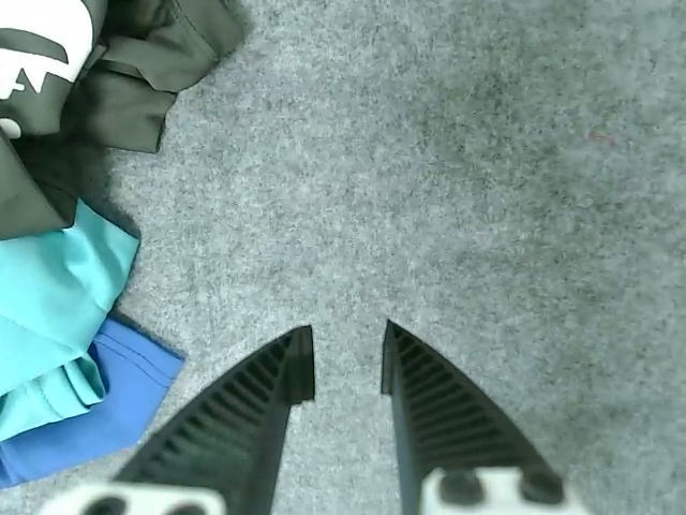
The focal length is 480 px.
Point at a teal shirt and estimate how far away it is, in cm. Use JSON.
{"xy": [53, 290], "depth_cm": 21.5}
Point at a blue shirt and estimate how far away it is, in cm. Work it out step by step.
Location: (76, 422)
Edges: (37, 479), (154, 342)
Span in the image = sqrt((154 - 37)^2 + (479 - 342)^2) = 180 px
True span: about 9.0 cm
Depth = focal length * true span / span in the image = 480 * 9.0 / 180 = 24.0 cm
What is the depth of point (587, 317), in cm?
23.7
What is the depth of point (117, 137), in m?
0.222
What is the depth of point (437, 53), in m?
0.218
